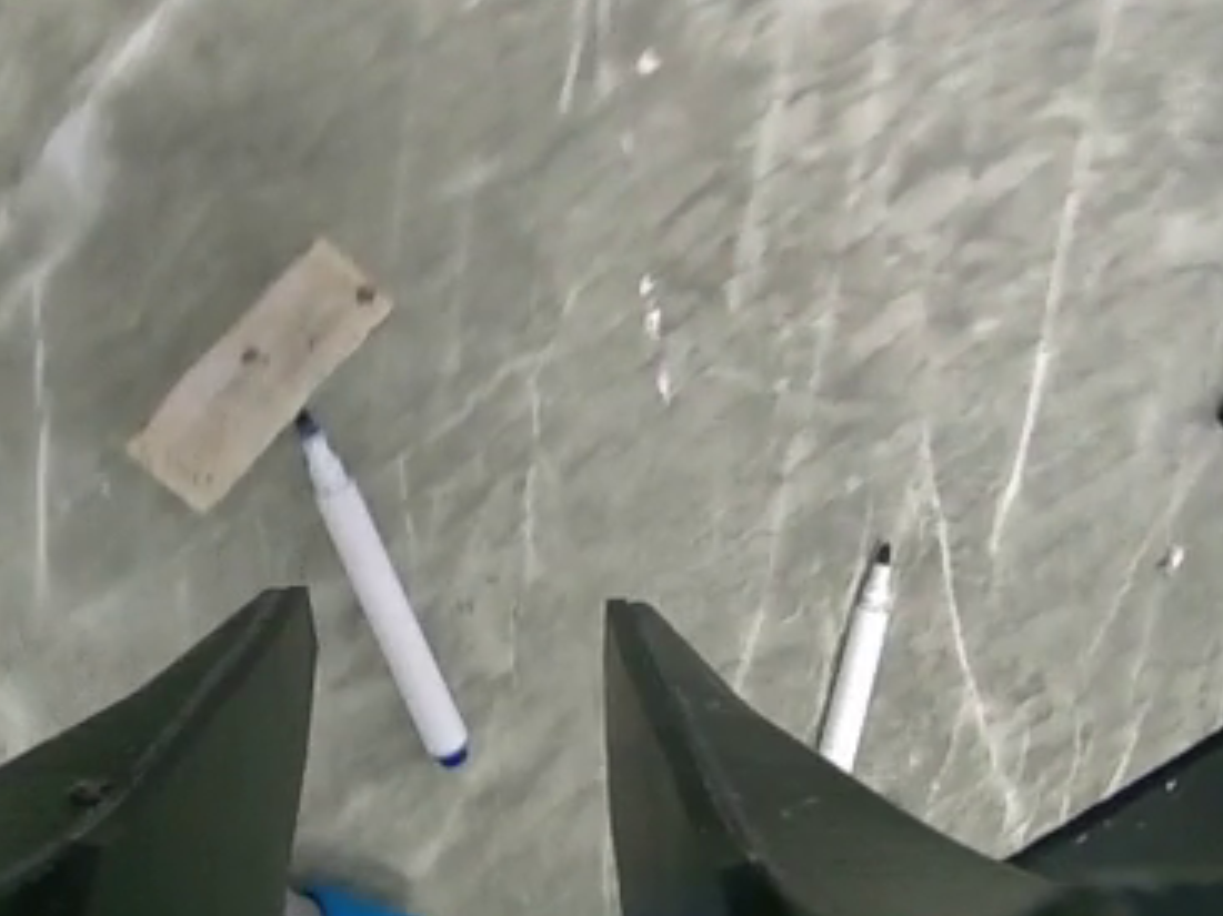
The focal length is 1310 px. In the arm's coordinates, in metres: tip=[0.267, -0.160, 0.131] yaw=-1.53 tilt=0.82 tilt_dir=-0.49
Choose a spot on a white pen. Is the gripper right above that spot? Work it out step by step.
White pen: at (361, 551)
Spot straight below the gripper: (203, 461)
Gap right in the image ≈ 0.034 m
Gap up in the image ≈ -0.023 m
Image right, in the arm's axes = (cos(yaw), sin(yaw)) = (cos(-1.53), sin(-1.53)) = (0.041, -0.999)
Image up, in the arm's axes = (-sin(yaw), cos(yaw)) = (0.999, 0.041)
Move = gap right × image right + gap up × image up = 0.034 × (0.041, -0.999) + (-0.023) × (0.999, 0.041) = (-0.022, -0.035) m
Goal = tip + move = (0.267, -0.160) + (-0.022, -0.035) = (0.245, -0.195) m
Length of the move = √((-0.022)² + (-0.035)²) = 0.041 m
Lined up (within 0.02 m)? 0.041 ≥ 0.02, so no
